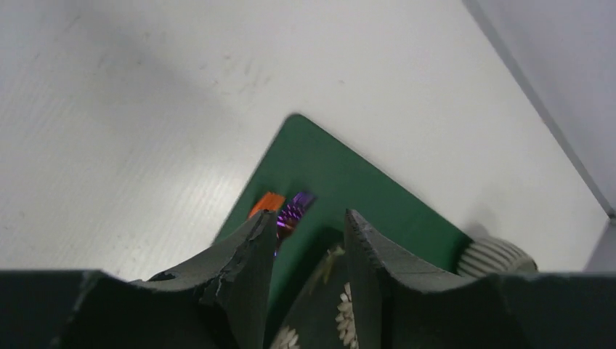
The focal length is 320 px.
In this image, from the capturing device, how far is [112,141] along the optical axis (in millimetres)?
239

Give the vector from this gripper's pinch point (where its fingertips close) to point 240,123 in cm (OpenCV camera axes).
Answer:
(-6.1, -6.4, 12.4)

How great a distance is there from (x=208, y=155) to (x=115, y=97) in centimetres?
8.0

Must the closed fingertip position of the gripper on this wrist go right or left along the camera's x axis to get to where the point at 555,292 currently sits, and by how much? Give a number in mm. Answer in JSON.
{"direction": "right", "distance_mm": 27}

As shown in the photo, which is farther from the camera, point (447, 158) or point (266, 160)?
point (447, 158)

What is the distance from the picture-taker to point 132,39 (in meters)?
0.23

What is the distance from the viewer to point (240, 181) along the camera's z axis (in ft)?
0.93

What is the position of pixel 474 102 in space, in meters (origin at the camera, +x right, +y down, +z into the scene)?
(0.193, -0.089, 0.374)

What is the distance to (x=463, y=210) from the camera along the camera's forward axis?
404mm

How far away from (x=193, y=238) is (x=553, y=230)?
1.758ft

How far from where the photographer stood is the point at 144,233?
0.858 feet

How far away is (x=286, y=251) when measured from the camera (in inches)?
12.41

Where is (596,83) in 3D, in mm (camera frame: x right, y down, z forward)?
(391, -128, 429)

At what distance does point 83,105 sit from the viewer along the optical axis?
0.23m

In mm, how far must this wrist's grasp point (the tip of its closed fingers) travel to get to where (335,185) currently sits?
175

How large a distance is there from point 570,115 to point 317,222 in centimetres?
41.1

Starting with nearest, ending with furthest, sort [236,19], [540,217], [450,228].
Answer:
[236,19]
[450,228]
[540,217]

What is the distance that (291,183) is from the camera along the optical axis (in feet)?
0.99

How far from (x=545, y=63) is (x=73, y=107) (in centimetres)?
51.9

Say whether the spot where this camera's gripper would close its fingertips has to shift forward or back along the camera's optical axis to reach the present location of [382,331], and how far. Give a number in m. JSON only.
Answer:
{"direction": "back", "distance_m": 0.075}

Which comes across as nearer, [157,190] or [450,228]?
[157,190]

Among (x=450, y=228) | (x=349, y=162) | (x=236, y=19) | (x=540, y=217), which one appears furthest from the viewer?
(x=540, y=217)

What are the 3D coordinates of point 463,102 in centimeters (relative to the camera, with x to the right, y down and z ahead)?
(17.7, -8.7, 36.8)

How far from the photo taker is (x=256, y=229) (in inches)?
4.49

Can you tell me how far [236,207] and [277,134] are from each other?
0.07 m

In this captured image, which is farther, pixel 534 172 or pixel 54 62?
pixel 534 172

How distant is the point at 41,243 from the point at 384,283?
0.28 meters
